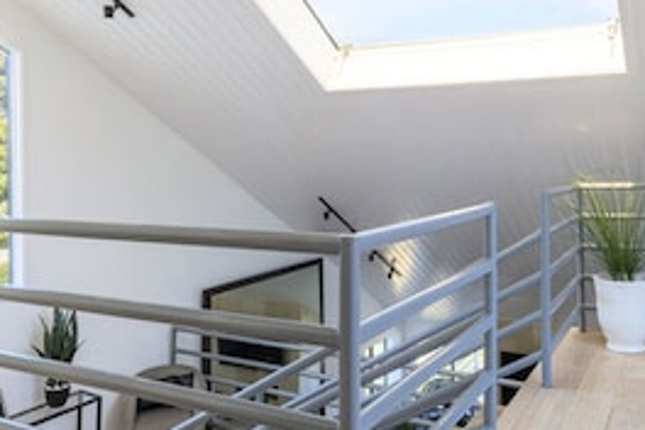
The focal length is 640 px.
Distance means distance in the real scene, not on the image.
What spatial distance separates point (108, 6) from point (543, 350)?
3115 millimetres

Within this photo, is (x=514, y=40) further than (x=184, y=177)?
No

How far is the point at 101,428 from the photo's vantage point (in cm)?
461

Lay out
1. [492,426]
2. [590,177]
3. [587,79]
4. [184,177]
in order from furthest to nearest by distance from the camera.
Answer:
[184,177], [590,177], [587,79], [492,426]

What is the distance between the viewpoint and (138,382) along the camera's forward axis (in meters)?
1.42

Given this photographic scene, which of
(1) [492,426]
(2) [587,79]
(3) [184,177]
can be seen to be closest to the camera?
(1) [492,426]

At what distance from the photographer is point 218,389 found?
5.32 metres

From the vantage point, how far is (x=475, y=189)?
5.00 meters

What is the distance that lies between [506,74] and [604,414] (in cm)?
202

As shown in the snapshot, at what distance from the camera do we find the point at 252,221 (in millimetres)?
6177

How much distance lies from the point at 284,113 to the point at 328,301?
2654mm

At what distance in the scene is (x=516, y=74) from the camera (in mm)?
3654

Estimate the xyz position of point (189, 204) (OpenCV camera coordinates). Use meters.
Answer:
(-1.06, -0.12, 5.48)

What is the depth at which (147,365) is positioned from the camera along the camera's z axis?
507 cm

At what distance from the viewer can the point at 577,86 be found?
355cm

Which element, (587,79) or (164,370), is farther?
(164,370)

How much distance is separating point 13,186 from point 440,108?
9.09 feet

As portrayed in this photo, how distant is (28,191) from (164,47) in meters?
1.26

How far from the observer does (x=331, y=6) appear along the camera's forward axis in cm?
395

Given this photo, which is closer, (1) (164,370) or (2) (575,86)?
(2) (575,86)

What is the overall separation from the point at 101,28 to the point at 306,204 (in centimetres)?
245

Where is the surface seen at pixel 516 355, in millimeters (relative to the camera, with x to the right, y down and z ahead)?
(2149, 1509, 6927)

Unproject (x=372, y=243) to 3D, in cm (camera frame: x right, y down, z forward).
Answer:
(10, 5, 119)
